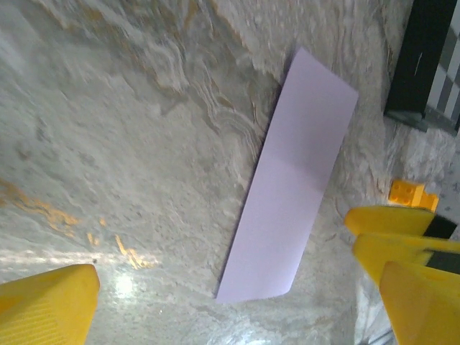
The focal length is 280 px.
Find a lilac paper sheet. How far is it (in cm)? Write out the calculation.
Position in the image: (315, 107)
Edge pixels: (247, 300), (328, 71)
Size in pixels = √((328 − 247)² + (300 − 71)²) = 243 px
True size ≈ 20.6 cm
Distance from the camera = focal length × true size / size in pixels = 280 × 20.6 / 243 = 23.7 cm
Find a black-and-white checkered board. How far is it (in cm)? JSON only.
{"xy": [444, 93], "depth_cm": 33.1}
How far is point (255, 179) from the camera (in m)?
0.208
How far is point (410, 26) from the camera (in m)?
0.309
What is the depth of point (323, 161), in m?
0.266
